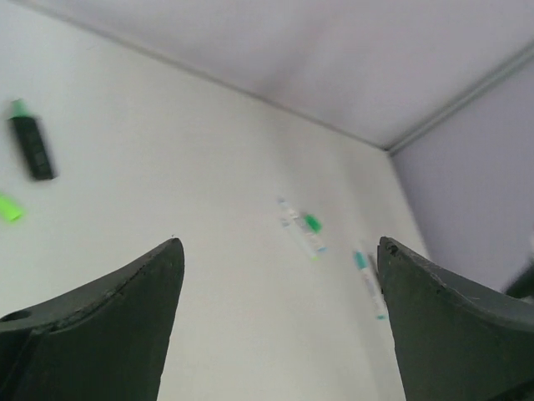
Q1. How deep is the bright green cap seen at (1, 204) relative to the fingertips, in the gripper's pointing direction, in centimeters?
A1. The bright green cap seen at (1, 204): 13.4 cm.

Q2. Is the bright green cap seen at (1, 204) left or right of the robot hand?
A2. Left, judging by the image.

